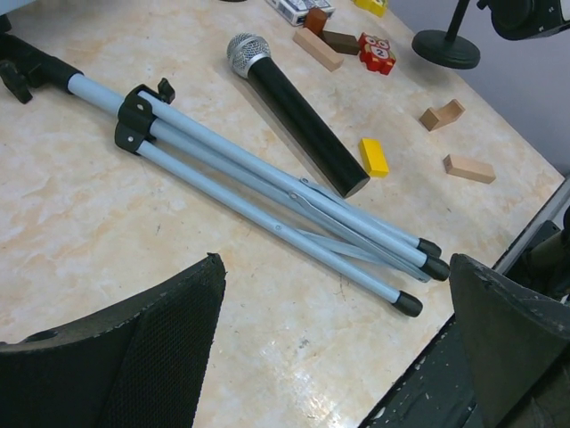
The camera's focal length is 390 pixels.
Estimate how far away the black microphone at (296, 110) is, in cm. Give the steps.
Real size: about 22.5 cm
Edge pixels: (234, 38), (362, 186)
Apparent size = sqrt((362 - 234)^2 + (186 - 38)^2) = 196 px
Depth = focal length * real size / apparent size = 390 * 22.5 / 196 = 44.8 cm
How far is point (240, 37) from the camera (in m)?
0.437
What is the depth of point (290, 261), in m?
0.361
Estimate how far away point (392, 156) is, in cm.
50.0
